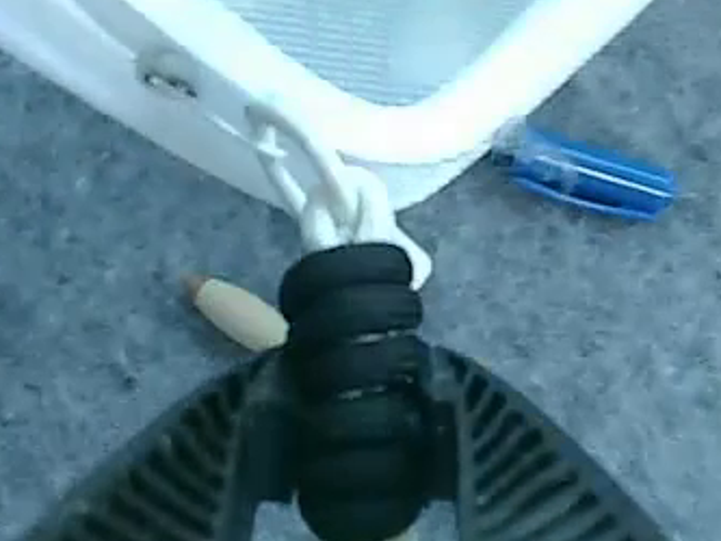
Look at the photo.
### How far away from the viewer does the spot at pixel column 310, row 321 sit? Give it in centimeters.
about 12 cm

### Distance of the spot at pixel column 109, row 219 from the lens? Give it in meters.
about 0.24 m

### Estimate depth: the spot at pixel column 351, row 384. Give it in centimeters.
about 12 cm

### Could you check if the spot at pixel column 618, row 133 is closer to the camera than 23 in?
yes

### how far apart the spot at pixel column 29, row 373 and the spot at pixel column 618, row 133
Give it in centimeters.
about 15 cm

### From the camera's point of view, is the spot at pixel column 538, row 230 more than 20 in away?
no

